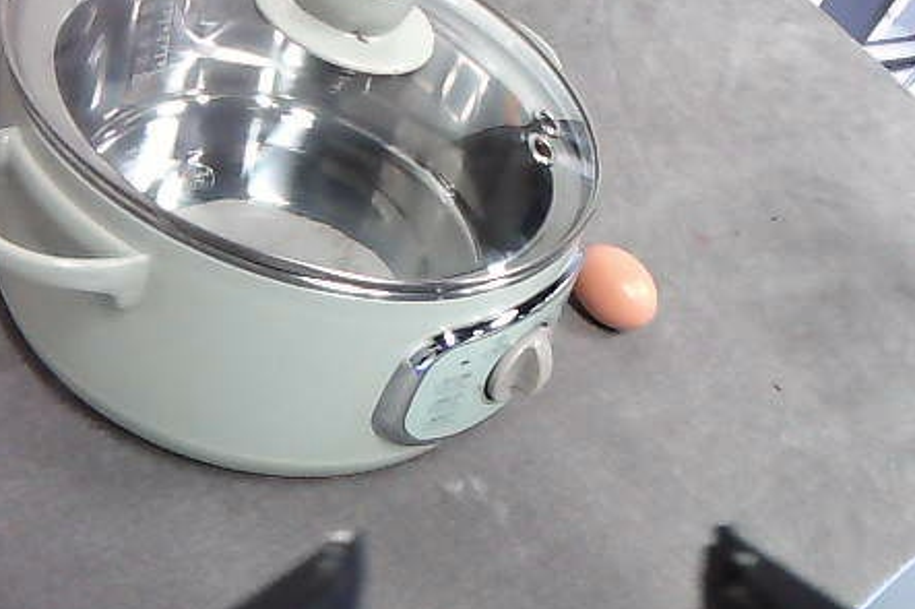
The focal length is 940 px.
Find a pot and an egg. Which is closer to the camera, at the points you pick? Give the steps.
Pot: pixel (213, 341), depth ≈ 33.5 cm
Egg: pixel (618, 285), depth ≈ 54.7 cm
Depths: 33.5 < 54.7
Closer: pot
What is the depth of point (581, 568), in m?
0.446
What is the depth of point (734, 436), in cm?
54.5
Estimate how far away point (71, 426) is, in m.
0.405
